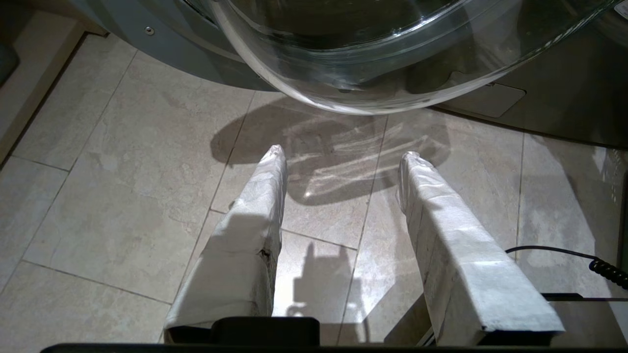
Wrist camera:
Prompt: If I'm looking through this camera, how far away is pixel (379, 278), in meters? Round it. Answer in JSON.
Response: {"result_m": 0.66}

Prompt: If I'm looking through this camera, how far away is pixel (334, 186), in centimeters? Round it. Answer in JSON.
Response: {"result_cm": 72}

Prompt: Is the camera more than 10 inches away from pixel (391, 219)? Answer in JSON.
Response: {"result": true}

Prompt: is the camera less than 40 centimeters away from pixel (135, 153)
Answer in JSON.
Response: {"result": false}

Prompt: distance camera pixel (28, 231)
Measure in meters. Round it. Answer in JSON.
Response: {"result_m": 0.69}

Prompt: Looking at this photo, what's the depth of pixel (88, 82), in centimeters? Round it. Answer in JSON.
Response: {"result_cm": 78}

